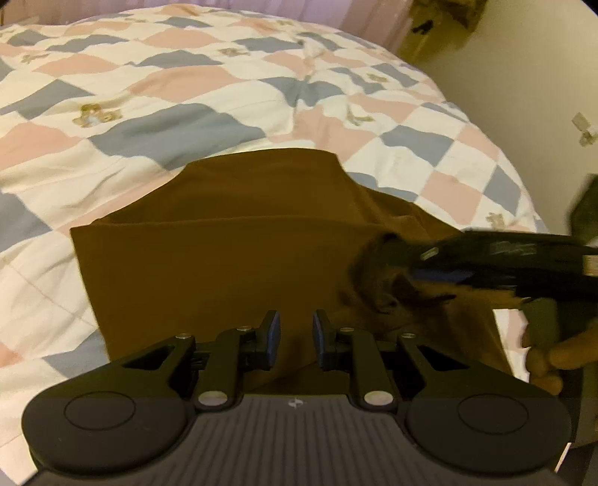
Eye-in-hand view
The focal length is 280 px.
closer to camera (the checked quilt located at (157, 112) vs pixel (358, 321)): pixel (358, 321)
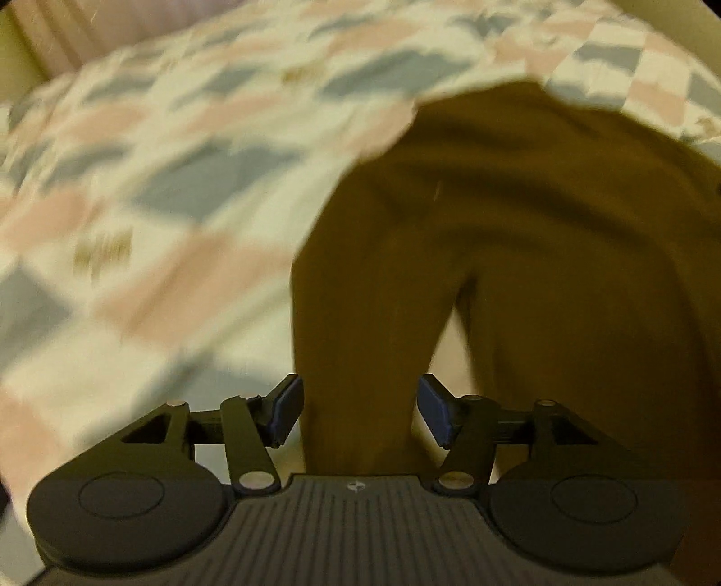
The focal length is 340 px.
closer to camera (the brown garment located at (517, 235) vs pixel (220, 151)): the brown garment located at (517, 235)
